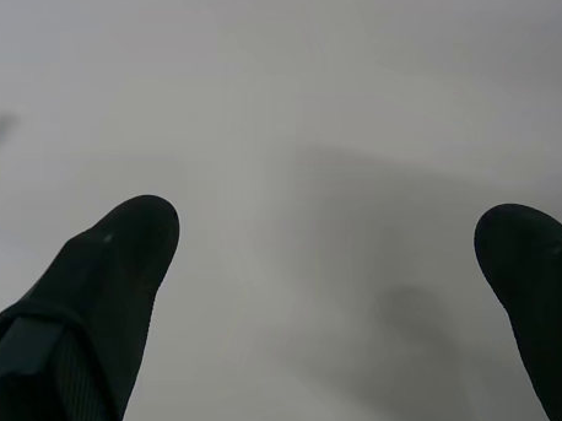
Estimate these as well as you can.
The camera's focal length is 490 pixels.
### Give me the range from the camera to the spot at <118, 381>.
The camera is separated from the spot at <118, 381> by 7.2 cm.

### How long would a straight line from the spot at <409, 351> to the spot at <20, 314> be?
distance from the spot at <409, 351> to the spot at <20, 314> is roughly 8.7 cm

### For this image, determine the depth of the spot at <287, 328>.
From where the picture was taken, the spot at <287, 328> is about 12.9 cm away.

